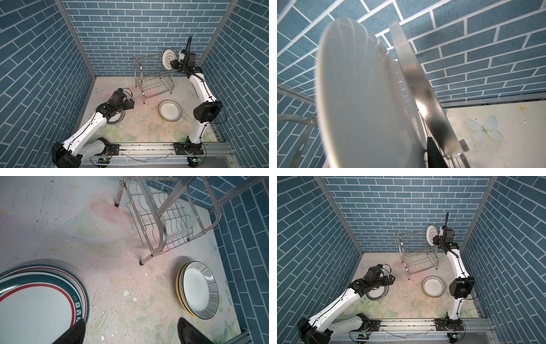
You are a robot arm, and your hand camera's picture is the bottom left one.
Depth reading at point 91,225? Give it in cm. Number only.
Answer: 30.0
Depth reading at the black-striped plate @ 199,291? Give it in cm. Number only.
Answer: 39.6
Depth reading at point 37,207? Give it in cm. Number only.
Answer: 25.4
